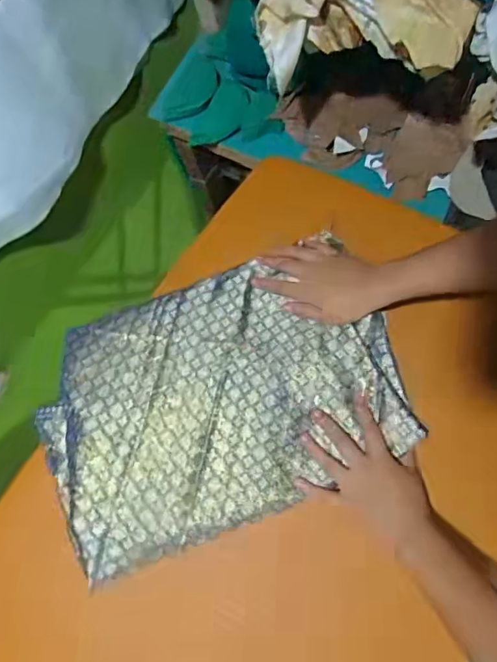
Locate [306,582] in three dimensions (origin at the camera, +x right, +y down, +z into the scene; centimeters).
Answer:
(8.7, 36.7, 74.4)

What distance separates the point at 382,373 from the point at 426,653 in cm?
41.1

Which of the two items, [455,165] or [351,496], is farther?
[455,165]

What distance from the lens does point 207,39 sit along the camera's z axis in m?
0.881

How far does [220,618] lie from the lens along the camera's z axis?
70.7 centimetres

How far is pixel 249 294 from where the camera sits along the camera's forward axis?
1.971 feet

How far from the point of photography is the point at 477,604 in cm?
38.6

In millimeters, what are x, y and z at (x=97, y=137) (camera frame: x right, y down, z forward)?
(-264, -348, 937)

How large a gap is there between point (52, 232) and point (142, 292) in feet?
0.883

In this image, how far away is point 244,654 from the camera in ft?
2.210

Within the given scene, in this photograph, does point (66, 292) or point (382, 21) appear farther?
point (66, 292)

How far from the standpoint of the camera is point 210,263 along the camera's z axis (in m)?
0.763

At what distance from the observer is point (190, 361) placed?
22.39 inches

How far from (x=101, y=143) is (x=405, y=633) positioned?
93.7 centimetres

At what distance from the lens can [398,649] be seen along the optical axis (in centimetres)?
66.9

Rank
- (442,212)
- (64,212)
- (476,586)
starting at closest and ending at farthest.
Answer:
(476,586) → (442,212) → (64,212)

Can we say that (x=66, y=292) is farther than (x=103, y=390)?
Yes

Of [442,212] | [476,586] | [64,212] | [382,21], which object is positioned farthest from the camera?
[64,212]

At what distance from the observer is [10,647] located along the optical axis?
63.8 centimetres

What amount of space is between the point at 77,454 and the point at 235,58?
670 mm

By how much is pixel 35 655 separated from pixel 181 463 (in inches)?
12.78

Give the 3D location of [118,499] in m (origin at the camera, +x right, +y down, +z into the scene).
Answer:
(-0.121, 0.161, 0.511)

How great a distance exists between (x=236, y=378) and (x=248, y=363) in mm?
22
